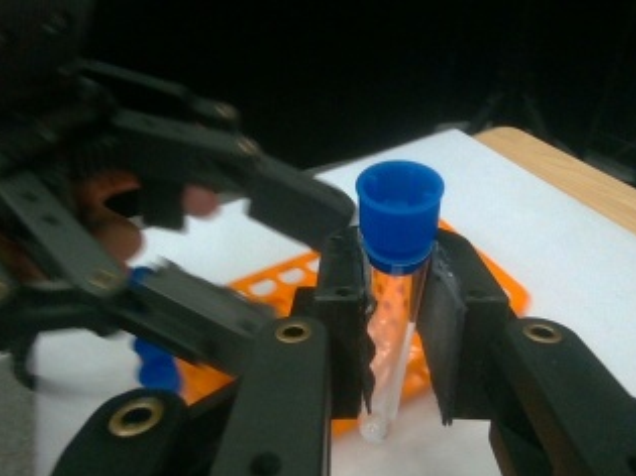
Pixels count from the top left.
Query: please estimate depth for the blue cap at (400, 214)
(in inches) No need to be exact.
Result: 3 inches
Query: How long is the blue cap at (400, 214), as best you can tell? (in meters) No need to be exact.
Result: 0.02 meters
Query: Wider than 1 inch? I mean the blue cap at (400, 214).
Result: No
